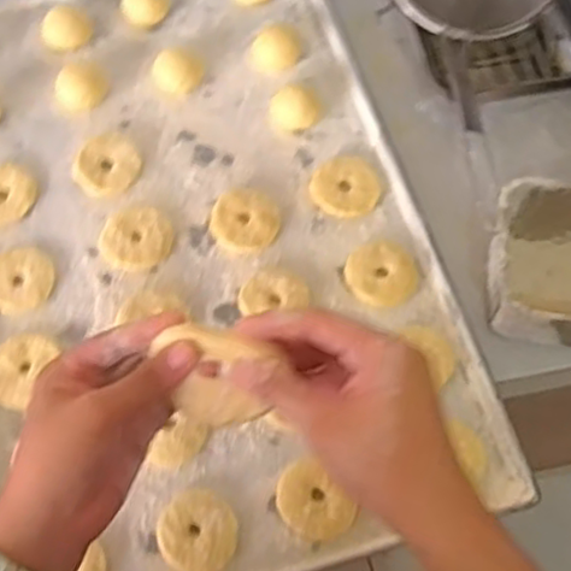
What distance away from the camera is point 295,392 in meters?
0.390

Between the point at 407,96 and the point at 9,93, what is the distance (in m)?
0.378

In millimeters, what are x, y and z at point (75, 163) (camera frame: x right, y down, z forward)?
(-192, -112, 721)

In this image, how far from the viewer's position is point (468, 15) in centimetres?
81.6

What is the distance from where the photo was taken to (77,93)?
0.744m

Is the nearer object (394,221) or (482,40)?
(394,221)

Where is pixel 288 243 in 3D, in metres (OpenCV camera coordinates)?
(0.002, -0.037, 0.704)

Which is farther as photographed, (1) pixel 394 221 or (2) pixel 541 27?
(2) pixel 541 27

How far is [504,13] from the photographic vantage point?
2.635ft

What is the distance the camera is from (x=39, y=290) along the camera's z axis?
2.205 feet

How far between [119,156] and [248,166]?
11.9 centimetres

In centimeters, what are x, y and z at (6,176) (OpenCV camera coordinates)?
(-25.3, -9.9, 71.3)

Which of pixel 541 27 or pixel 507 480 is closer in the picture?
pixel 507 480

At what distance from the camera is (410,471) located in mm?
356

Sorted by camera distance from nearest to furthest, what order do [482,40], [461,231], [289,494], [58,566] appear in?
[58,566], [289,494], [461,231], [482,40]

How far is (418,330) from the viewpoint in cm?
66.4

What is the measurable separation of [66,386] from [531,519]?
1.089m

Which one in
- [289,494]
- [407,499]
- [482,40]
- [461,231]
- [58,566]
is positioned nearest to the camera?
[407,499]

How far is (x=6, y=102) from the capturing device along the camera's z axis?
0.742 m

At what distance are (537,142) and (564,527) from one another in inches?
32.38

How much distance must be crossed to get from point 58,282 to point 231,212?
6.38 inches

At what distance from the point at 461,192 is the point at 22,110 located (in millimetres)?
414

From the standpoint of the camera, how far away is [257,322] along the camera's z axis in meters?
0.406
